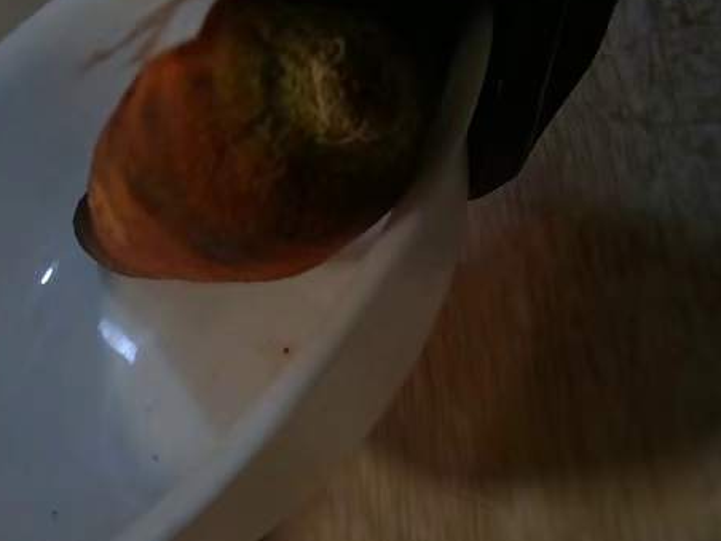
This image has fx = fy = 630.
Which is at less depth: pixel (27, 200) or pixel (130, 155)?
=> Pixel (130, 155).
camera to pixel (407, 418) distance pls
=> 6.2 inches.
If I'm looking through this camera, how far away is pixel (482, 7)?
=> 2.7 inches.
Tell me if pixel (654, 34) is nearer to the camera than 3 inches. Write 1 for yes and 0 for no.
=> 0
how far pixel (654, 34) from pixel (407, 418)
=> 4.0 inches.
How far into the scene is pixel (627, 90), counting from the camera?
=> 5.2 inches.
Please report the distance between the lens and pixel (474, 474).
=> 5.4 inches.
